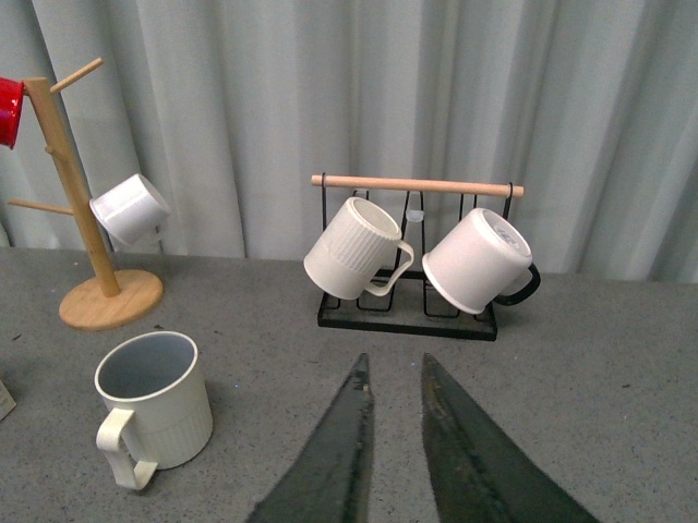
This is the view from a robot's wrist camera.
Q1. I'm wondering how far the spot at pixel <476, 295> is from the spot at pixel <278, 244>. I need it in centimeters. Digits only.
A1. 34.7

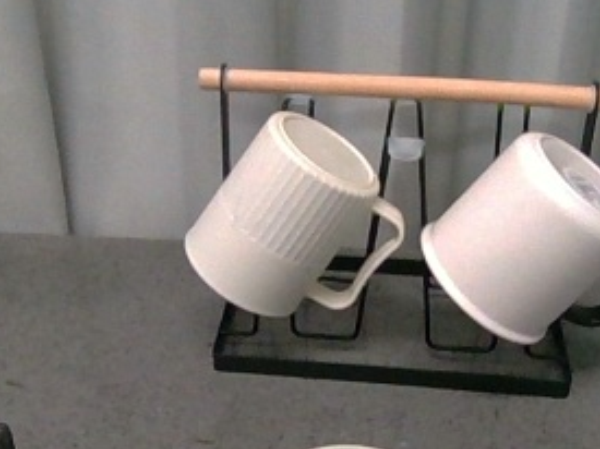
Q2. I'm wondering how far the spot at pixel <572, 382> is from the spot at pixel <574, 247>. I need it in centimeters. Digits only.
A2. 13.6

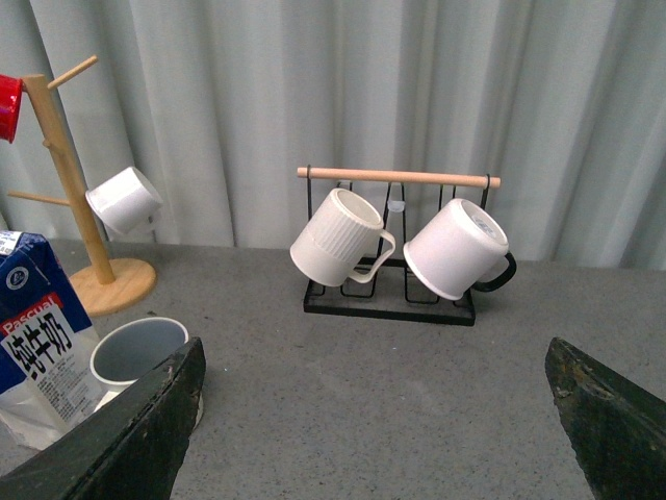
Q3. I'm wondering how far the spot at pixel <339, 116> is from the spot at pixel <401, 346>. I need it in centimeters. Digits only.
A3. 34.1

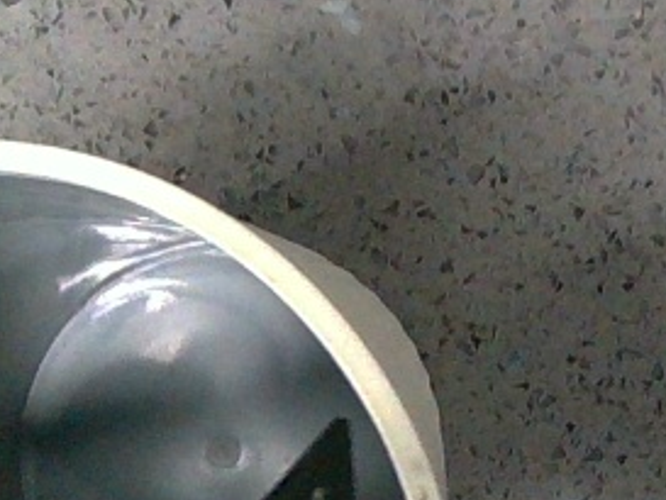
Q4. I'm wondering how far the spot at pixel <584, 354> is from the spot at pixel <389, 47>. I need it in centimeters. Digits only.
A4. 6.4

